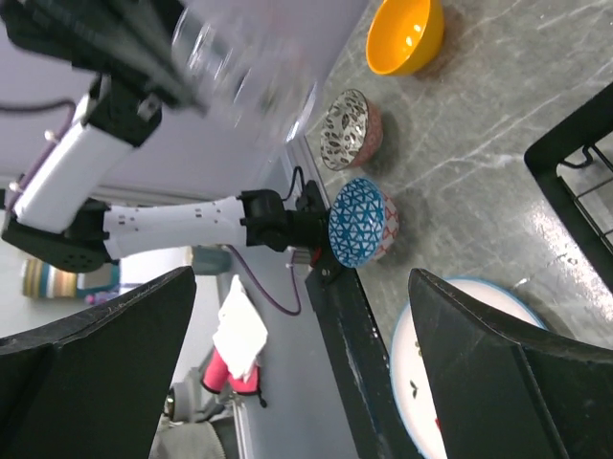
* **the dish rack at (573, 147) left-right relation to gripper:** Right
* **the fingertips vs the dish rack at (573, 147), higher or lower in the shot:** Lower
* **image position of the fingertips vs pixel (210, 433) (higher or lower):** Higher
